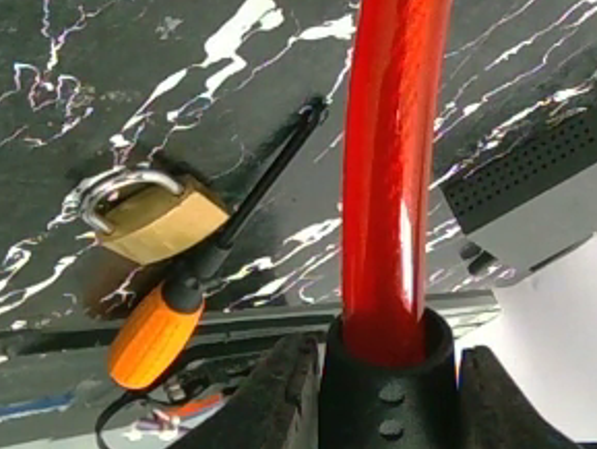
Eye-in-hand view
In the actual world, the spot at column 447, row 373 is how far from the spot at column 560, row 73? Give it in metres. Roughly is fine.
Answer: Approximately 0.26 metres.
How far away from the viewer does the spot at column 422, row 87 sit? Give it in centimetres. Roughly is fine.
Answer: Approximately 11 centimetres.
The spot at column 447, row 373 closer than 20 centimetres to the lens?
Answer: Yes.
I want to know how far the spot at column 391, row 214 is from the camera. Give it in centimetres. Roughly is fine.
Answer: Approximately 12 centimetres.
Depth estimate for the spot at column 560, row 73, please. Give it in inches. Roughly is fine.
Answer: Approximately 14 inches.
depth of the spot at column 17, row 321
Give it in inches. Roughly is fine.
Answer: Approximately 14 inches.
